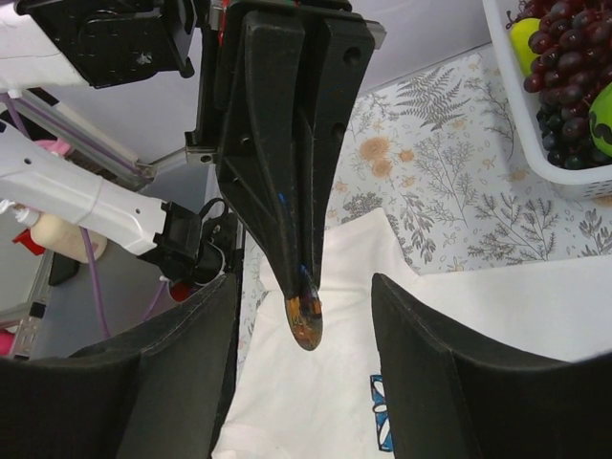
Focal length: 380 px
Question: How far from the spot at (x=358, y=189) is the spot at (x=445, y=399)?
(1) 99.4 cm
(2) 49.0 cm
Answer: 2

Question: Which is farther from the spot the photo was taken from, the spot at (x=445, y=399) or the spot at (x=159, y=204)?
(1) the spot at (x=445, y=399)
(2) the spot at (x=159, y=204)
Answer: 2

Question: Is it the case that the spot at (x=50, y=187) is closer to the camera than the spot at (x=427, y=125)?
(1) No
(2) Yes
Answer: 2

